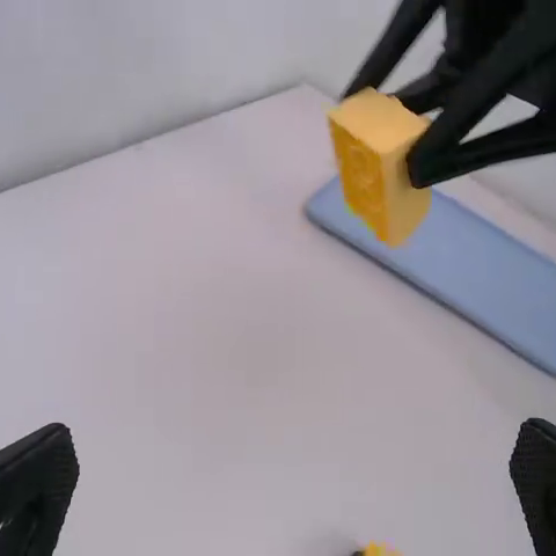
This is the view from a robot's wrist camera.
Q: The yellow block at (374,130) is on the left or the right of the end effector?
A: right
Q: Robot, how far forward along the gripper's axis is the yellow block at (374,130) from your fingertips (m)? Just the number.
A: 0.076
